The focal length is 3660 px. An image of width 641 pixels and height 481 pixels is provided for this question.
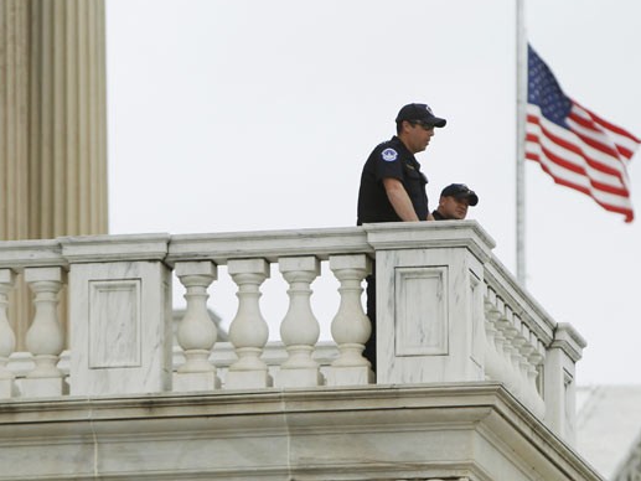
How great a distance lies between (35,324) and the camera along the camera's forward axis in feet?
92.5

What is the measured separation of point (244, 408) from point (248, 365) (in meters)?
0.51

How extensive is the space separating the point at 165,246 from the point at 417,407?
247cm

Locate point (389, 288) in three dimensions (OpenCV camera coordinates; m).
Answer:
(0.52, 0.36, 27.38)

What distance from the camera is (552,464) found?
29.4m

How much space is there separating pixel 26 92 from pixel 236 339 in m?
10.1

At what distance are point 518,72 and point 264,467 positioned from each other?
36.1 meters

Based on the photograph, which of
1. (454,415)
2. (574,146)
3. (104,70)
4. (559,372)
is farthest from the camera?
(574,146)

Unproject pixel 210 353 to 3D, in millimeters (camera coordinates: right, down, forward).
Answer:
(-853, 877, 28331)

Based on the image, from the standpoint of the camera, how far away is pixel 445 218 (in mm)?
30218

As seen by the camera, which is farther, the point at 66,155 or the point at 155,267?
the point at 66,155

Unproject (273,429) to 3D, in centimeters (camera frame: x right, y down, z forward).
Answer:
(-35, 141, 2728)

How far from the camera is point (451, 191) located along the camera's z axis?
30327 mm

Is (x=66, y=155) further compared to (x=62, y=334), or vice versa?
(x=66, y=155)

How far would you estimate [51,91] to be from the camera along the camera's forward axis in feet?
123

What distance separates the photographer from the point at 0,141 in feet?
120

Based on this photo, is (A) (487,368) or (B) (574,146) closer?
(A) (487,368)

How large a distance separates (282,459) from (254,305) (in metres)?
1.34

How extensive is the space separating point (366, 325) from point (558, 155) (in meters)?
32.6

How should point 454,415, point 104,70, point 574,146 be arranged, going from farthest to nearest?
point 574,146
point 104,70
point 454,415

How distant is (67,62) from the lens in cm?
3759

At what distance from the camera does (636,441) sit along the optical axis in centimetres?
7769

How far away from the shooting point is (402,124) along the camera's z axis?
29107 mm
